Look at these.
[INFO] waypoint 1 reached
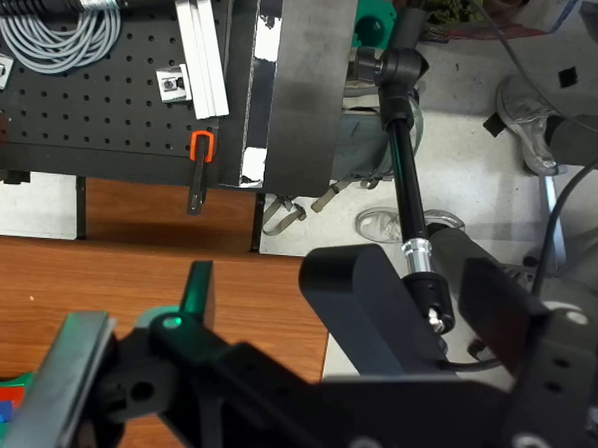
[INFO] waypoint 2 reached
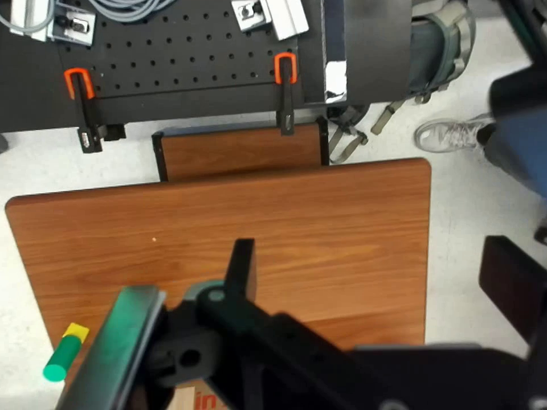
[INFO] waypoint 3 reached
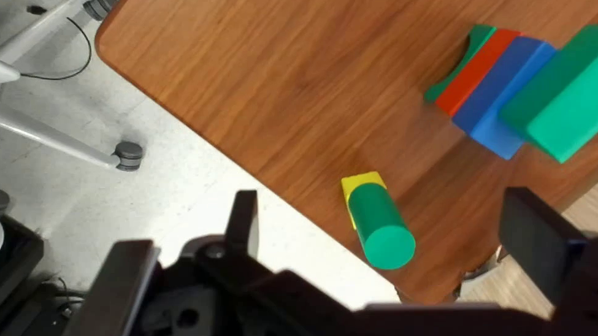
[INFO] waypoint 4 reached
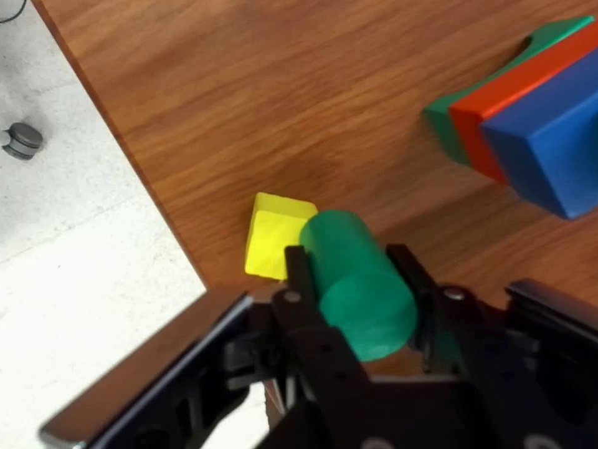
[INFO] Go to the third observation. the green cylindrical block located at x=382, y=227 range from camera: 24.9 cm
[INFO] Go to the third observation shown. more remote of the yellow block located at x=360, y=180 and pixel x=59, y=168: pixel x=59, y=168
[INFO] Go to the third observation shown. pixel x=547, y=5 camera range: 29.5 cm
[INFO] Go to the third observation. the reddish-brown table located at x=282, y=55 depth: 30.1 cm
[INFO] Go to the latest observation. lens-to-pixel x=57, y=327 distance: 101.8 cm
